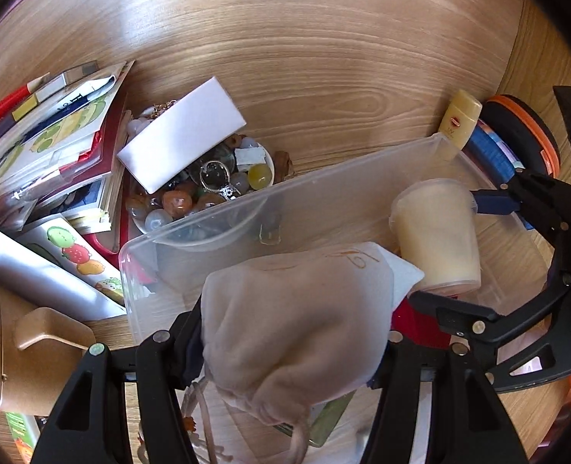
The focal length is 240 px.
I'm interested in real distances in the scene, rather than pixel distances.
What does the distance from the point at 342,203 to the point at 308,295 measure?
0.119 m

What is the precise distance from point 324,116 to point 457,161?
0.438 ft

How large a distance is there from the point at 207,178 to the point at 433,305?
14.9 cm

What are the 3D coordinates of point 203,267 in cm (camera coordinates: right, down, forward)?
(-6.2, 2.7, 16.9)

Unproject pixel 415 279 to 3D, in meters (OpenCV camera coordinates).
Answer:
(0.058, 0.021, 0.093)

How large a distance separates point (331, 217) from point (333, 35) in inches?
6.22

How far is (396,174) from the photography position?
172mm

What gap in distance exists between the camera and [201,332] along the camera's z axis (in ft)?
0.248

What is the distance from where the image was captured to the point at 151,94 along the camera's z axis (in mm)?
136

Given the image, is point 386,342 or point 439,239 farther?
point 439,239

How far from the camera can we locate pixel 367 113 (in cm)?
22.3

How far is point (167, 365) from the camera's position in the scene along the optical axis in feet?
0.200

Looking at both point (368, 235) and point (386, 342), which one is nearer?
point (386, 342)

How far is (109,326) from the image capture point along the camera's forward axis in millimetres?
142

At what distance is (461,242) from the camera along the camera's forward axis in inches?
4.35

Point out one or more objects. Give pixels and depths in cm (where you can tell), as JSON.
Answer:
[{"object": "clear plastic bin", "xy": [241, 212]}, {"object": "beige drawstring pouch", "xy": [298, 309], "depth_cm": 6.6}, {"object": "brown mug", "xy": [30, 340]}, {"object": "white box", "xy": [183, 136], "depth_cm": 11.0}, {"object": "cream-filled clear jar", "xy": [437, 232]}]

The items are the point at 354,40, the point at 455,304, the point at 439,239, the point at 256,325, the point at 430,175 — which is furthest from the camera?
the point at 430,175

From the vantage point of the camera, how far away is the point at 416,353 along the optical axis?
6.3cm
